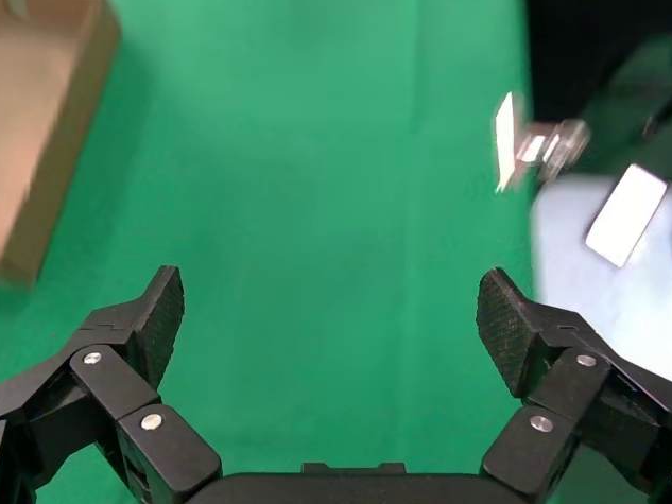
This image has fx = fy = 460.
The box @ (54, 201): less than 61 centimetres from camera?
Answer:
yes
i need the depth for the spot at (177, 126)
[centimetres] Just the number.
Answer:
36.9
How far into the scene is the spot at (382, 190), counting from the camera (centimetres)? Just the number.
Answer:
36.9
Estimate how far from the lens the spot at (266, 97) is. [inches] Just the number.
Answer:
15.1
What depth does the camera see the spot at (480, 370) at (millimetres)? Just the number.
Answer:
336
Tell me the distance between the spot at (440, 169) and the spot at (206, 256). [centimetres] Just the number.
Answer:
19.7
